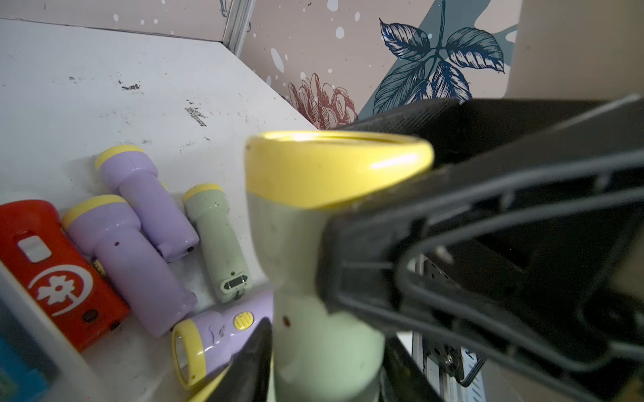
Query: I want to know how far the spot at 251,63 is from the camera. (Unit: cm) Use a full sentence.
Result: In camera coordinates, the spot at 251,63 has a depth of 69.6 centimetres.
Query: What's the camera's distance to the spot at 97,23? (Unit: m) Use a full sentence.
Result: Looking through the camera, the spot at 97,23 is about 0.413 metres away.
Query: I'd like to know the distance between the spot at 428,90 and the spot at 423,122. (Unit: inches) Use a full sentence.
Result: Going straight from the spot at 428,90 to the spot at 423,122 covers 21.6 inches.
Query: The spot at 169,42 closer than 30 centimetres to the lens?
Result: no
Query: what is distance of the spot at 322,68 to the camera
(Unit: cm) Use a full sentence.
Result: From where the picture was taken, the spot at 322,68 is about 61.7 centimetres away.
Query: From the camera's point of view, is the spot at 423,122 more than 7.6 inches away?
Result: no
